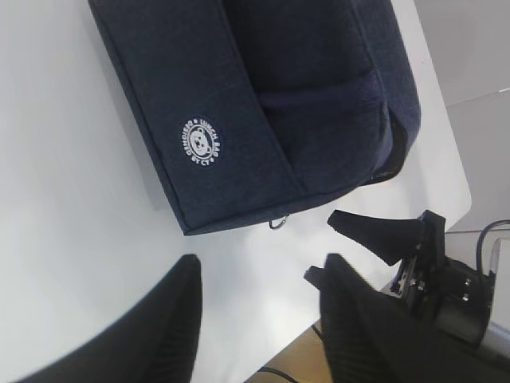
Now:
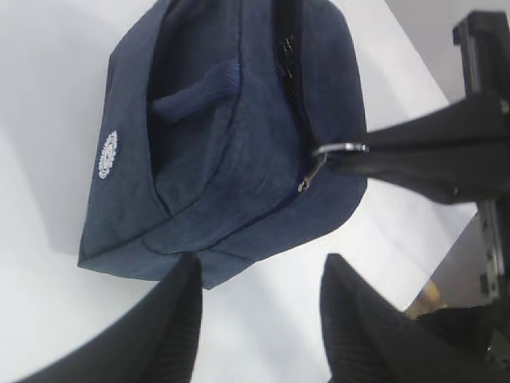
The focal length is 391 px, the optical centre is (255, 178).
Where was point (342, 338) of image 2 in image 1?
on the gripper
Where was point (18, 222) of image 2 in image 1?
[10, 124]
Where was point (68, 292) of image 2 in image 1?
[47, 207]
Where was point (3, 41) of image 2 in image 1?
out of view
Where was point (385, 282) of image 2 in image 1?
hidden
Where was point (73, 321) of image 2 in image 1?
[46, 237]
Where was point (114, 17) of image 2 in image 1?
out of view
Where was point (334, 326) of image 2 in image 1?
on the gripper
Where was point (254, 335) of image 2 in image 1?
[218, 293]
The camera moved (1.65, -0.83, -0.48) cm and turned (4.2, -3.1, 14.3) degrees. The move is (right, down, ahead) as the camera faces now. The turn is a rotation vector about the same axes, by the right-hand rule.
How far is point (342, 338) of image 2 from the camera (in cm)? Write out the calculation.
Same point in image 1: it moves with the camera, so can't triangulate
Estimated depth ≈ 9.6 cm
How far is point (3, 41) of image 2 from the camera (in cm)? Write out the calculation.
Same point in image 1: out of view, so can't triangulate
Estimated depth ≈ 34.1 cm
